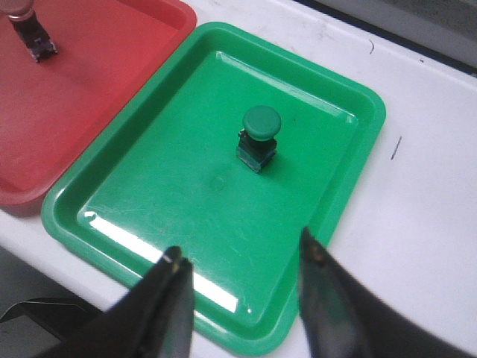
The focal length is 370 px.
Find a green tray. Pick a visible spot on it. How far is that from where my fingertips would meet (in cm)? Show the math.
Where the fingertips would meet: at (245, 271), depth: about 11.7 cm
Green tray: at (161, 182), depth: about 39.9 cm
Ahead = object depth - fingertip depth = 39.9 - 11.7 = 28.2 cm
Right of the fingertips: about -8.4 cm
Down from the fingertips: about -1.9 cm
Distance = sqrt(ahead^2 + right^2 + down^2) = sqrt(28.2^2 + (-8.4)^2 + (-1.9)^2) = 29.5 cm
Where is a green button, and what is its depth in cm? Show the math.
Position in the image: (262, 121)
Edges: (249, 110), (274, 135)
Apparent size = sqrt((274 - 249)^2 + (135 - 110)^2) = 35 px
Physical size: about 3.6 cm
Distance = focal length * physical size / apparent size = 370 * 3.6 / 35 = 38.1 cm
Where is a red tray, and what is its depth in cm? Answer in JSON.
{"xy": [58, 101], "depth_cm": 43.4}
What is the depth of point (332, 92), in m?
0.454
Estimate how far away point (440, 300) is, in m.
0.366
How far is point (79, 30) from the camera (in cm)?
48.7
